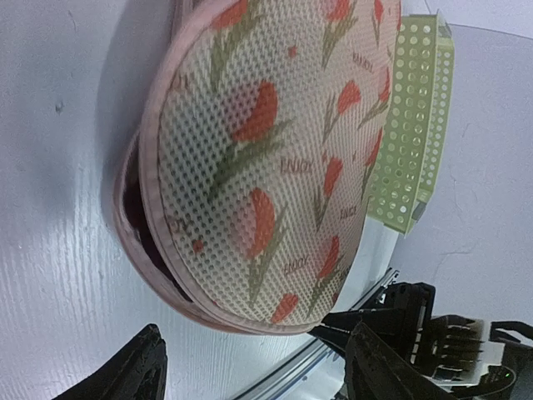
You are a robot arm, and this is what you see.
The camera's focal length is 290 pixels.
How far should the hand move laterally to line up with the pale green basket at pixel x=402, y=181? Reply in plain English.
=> Something like 18 cm to the right.
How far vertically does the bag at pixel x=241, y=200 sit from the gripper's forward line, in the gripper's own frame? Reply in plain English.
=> Nudge it 3 cm up.
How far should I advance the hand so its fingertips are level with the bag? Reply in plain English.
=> That'd be 5 cm.
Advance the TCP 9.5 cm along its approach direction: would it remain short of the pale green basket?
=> yes
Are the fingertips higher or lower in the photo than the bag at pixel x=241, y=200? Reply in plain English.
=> In the photo, the fingertips appear lower than the bag at pixel x=241, y=200.
